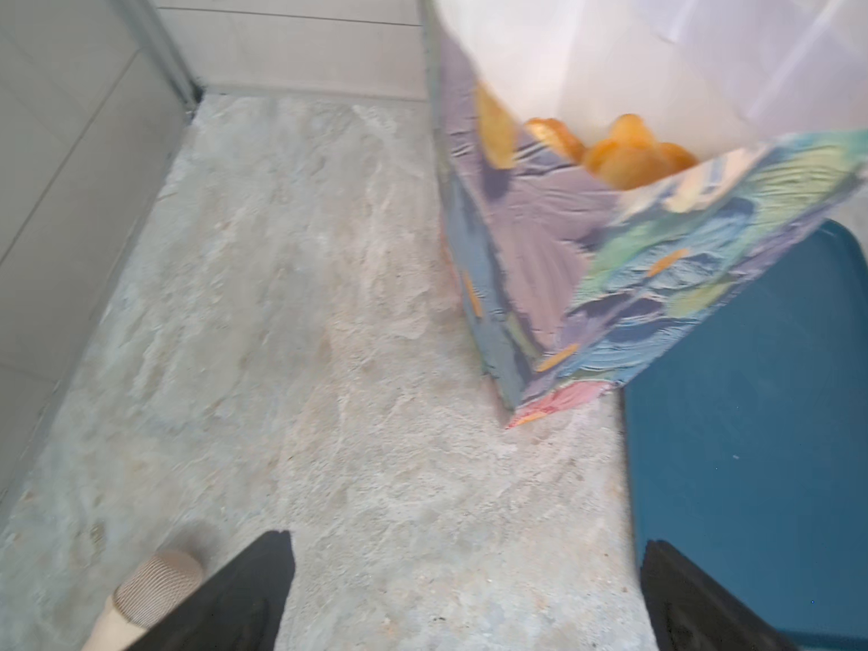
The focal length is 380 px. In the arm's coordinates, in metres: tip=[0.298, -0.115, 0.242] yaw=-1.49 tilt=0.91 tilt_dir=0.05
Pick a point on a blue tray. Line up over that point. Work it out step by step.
Blue tray: at (790, 482)
Spot straight below the gripper: (452, 534)
Offset right in the image: about 0.288 m
Offset up in the image: about 0.034 m
Image right, in the arm's axes = (cos(yaw), sin(yaw)) = (cos(-1.49), sin(-1.49)) = (0.081, -0.997)
Image up, in the arm's axes = (-sin(yaw), cos(yaw)) = (0.997, 0.081)
Move = offset right * image right + offset up * image up = 0.288 * (0.081, -0.997) + 0.034 * (0.997, 0.081) = (0.057, -0.284) m
Goal = tip + move = (0.298, -0.115) + (0.057, -0.284) = (0.355, -0.399) m
Distance to move = sqrt(0.057^2 + (-0.284)^2) = 0.290 m
Lined up before the move (within 0.02 m)? 0.290 >= 0.02, so no
